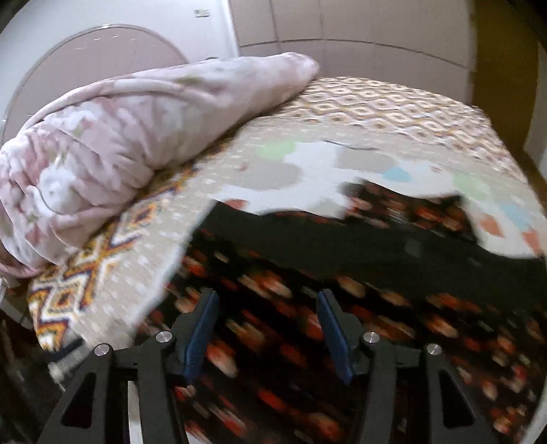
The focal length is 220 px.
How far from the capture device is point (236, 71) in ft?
1.544

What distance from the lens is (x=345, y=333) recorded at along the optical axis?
0.253 ft

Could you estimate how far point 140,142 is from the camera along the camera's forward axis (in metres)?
0.361

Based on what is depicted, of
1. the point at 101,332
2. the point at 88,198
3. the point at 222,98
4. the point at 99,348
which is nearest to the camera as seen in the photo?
the point at 99,348

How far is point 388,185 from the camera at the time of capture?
1.084ft

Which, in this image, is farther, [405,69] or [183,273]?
[405,69]

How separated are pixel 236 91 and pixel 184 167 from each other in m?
0.231

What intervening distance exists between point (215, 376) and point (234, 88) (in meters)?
0.567

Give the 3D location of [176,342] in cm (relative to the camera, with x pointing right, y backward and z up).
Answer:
(-3.7, -7.0, -4.5)

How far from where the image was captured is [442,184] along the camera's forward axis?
1.079 feet

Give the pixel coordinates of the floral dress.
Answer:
(379, 312)

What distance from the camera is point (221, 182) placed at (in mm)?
375

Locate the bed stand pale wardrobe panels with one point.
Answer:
(344, 17)

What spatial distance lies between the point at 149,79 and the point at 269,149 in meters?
0.300

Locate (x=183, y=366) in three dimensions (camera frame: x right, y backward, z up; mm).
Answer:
(-31, -60, -49)

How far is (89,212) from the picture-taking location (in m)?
0.331

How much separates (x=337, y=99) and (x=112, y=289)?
0.855m

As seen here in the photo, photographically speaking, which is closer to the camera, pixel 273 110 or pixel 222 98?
pixel 222 98

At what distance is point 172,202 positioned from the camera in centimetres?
35.4
